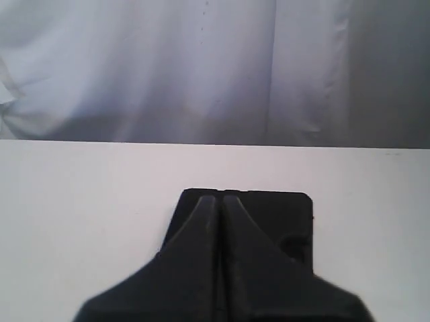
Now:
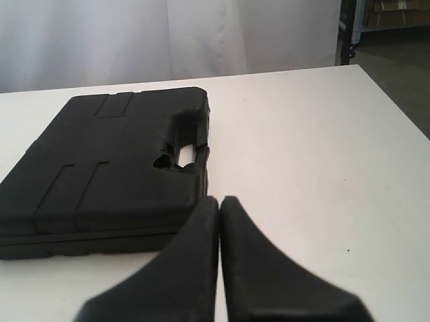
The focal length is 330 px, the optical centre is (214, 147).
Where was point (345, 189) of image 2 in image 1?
out of view
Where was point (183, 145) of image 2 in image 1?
hidden
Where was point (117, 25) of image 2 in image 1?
[219, 77]
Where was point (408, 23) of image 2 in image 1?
out of view
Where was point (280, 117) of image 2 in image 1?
[390, 231]
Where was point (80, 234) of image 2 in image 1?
out of view
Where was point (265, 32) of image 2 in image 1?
[375, 84]
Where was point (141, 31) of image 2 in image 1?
[241, 82]
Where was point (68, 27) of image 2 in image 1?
[172, 77]
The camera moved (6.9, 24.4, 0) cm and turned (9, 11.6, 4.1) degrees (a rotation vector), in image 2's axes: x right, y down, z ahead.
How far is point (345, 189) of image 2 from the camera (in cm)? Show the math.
Match in image 1: out of view, so can't triangulate
Estimated depth ≈ 38.3 cm
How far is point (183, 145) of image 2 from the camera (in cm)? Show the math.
Match in image 1: hidden, so can't triangulate
Estimated depth ≈ 47.8 cm
